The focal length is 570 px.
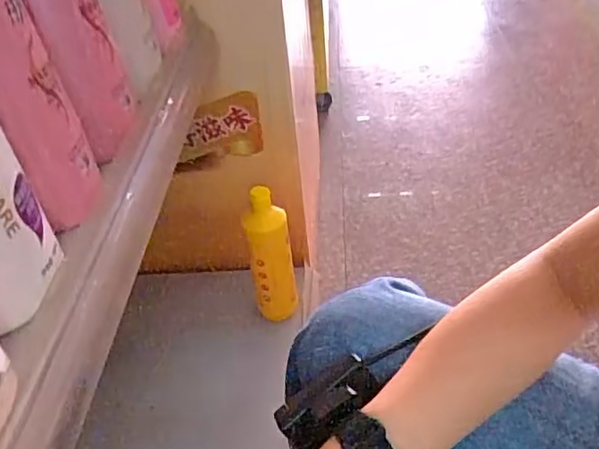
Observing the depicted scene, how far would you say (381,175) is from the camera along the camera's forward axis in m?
1.536

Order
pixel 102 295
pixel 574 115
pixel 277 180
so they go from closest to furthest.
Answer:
pixel 102 295
pixel 277 180
pixel 574 115

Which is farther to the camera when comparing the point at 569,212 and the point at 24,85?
the point at 569,212

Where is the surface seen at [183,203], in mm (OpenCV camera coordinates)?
(-178, -31, 936)

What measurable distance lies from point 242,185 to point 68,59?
1.751 feet

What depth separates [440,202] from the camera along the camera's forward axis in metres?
1.411

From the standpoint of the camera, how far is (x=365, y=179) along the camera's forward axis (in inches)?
60.13

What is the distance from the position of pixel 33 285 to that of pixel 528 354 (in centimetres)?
31.2

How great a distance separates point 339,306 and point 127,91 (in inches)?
9.57

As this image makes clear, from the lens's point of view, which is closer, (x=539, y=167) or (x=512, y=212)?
(x=512, y=212)

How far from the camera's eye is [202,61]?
30.49 inches

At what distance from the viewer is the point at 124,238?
901 mm

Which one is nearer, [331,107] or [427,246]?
[427,246]

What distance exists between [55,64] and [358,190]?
1142mm

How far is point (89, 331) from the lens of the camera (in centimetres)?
88.8

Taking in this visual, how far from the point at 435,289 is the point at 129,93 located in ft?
2.723

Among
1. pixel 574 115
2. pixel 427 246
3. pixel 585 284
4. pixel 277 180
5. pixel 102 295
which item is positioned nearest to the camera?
pixel 585 284

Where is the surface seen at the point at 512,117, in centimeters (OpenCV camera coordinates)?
(67.8, -34.1, 176.2)

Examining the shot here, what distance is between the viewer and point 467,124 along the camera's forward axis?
1728 mm

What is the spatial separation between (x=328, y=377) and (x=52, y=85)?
260 millimetres

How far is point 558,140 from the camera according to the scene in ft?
5.348

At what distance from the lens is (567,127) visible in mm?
1704

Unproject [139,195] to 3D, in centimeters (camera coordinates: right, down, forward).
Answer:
(-23.2, -4.1, 88.9)
